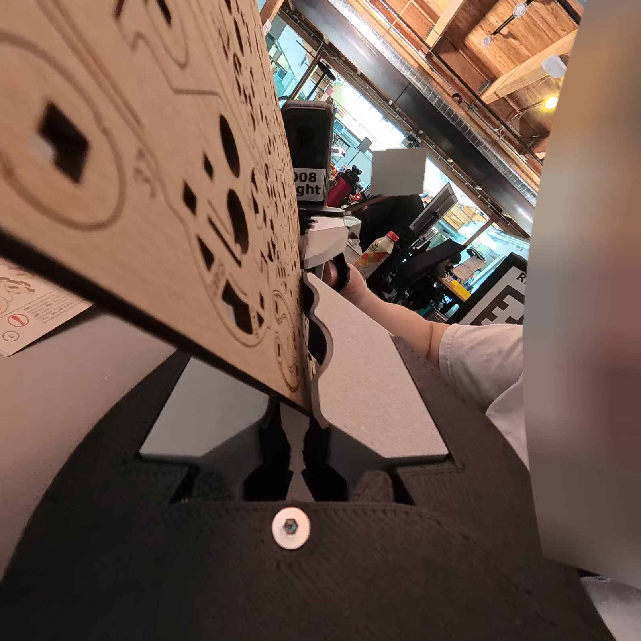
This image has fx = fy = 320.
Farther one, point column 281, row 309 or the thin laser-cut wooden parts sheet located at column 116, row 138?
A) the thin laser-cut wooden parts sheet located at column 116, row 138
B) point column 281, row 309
B
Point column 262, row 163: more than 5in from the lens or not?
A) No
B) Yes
A
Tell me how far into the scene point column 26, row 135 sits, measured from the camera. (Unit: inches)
0.8in.
